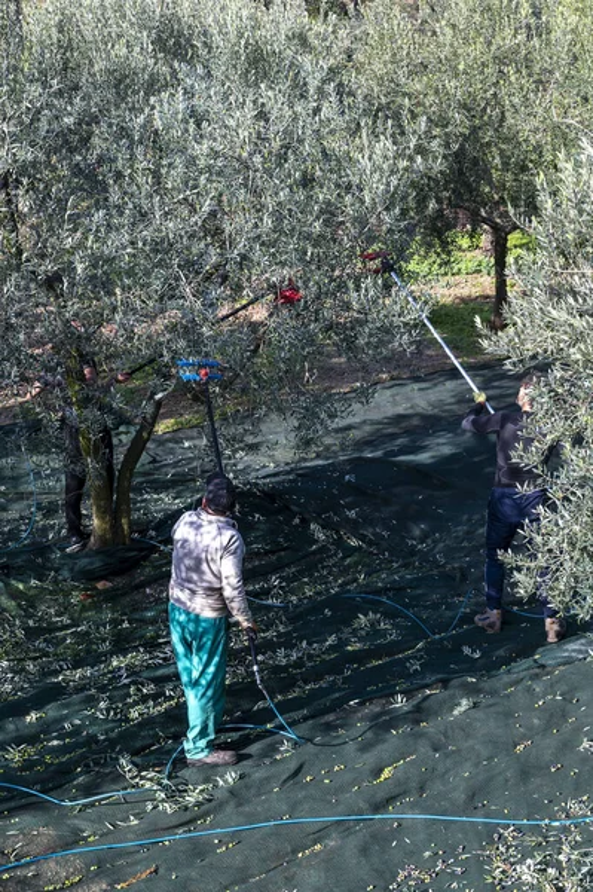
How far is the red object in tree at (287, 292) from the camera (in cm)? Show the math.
Edges: (278, 302), (298, 287)
True span ≈ 20.9 cm
Span in pixels = sqrt((298 - 278)^2 + (302 - 287)^2) = 25 px
Focal length ≈ 1000 px
Depth = focal length * true span / span in pixels = 1000 * 20.9 / 25 = 836.0 cm
